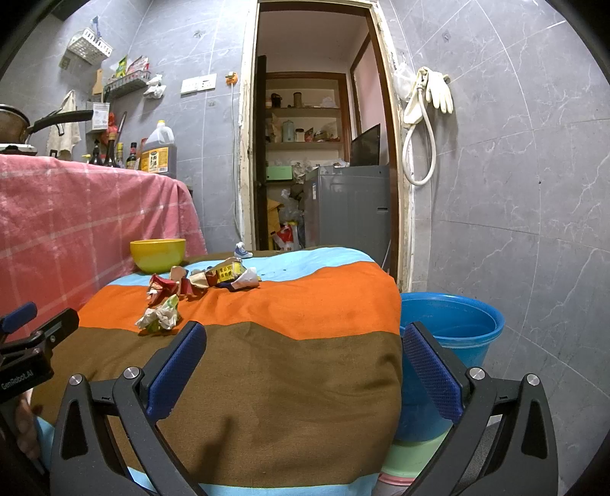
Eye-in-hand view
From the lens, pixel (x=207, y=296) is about 26.9 cm away.
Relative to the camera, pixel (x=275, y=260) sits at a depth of 48.0 cm.
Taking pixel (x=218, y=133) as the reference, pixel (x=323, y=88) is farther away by 116.7 cm.
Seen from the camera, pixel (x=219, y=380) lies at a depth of 14.6 cm.
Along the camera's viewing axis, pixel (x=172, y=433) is 9.4 cm out.
